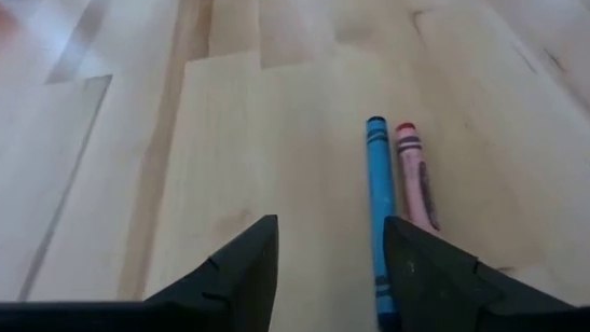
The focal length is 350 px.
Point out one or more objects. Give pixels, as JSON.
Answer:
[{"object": "blue crayon", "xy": [380, 210]}]

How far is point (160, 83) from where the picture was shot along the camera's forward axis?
192mm

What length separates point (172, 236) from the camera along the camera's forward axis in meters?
0.131

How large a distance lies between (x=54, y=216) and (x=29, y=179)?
30 millimetres

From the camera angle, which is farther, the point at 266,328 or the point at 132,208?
the point at 132,208

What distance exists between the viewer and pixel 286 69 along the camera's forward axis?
185mm

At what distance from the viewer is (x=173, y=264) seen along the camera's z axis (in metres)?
0.124

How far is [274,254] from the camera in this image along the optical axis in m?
0.091

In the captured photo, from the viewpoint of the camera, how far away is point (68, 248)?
0.134 m

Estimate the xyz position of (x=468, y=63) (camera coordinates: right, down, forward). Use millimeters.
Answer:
(85, -51, 170)

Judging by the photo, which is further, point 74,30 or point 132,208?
point 74,30

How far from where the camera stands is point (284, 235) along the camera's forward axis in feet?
0.412

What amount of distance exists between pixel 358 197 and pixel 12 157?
0.167 m

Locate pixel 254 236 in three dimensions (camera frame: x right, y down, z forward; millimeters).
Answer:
(-10, 18, 88)

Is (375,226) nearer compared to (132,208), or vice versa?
(375,226)

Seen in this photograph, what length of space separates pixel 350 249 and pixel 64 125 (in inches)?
6.28

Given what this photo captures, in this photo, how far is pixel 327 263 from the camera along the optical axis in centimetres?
11.7

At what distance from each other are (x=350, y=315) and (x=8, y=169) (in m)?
0.170
